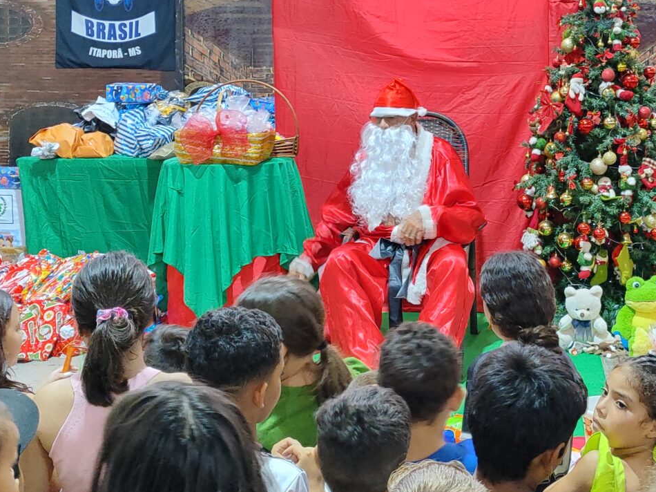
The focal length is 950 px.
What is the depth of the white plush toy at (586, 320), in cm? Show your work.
Opposite edges: (586, 288), (586, 345)
Real size ≈ 30.6 cm
Apparent size = 345 − 288 = 57 px
Depth = focal length × real size ÷ apparent size = 950 × 30.6 ÷ 57 = 510.0 cm
